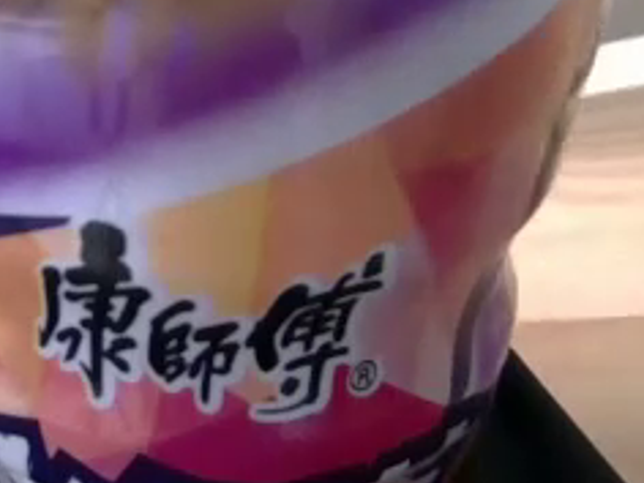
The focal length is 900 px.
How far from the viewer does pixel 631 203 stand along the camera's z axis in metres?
0.476

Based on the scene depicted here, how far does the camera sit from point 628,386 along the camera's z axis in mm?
497

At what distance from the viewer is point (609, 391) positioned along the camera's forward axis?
1.627 ft

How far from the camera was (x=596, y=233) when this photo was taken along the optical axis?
1.605ft

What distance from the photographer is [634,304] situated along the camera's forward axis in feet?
1.644
